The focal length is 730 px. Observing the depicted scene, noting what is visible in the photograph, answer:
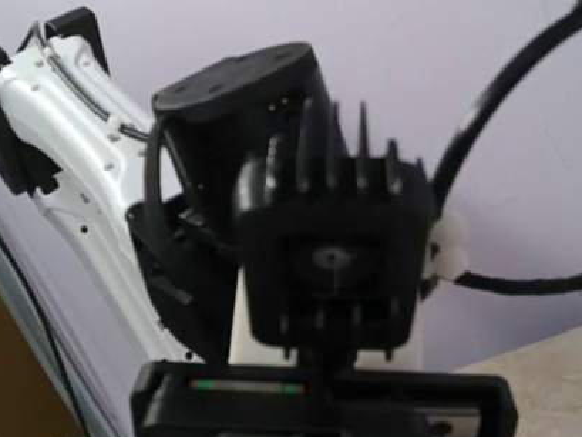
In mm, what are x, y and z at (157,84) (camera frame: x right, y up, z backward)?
(-131, 131, -699)

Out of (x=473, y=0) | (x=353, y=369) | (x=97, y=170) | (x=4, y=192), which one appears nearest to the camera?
(x=353, y=369)

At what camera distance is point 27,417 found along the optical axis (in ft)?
5.464

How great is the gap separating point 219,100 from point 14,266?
60.6cm

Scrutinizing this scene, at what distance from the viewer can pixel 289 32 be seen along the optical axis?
2.179 feet

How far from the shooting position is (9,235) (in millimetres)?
780

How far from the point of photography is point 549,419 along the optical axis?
0.563 metres

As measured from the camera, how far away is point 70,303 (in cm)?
79.9

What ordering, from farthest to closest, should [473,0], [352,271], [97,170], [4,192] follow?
[4,192] → [473,0] → [97,170] → [352,271]

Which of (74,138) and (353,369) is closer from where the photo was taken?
(353,369)

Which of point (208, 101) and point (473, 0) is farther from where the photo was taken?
point (473, 0)

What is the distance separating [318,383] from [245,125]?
0.277 feet

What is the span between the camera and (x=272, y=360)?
21.3 centimetres

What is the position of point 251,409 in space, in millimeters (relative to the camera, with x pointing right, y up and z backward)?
(-10, -47, -175)

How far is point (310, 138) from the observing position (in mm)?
126

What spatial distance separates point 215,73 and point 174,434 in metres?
0.135

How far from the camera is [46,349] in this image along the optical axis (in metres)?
0.787

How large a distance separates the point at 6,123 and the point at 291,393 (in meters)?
0.341

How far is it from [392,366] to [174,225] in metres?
0.136

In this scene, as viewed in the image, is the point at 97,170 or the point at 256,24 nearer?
the point at 97,170

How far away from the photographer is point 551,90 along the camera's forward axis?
0.647m

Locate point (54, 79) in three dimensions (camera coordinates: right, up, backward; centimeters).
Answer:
(-13.7, 8.1, -40.8)

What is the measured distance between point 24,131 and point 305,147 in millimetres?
343
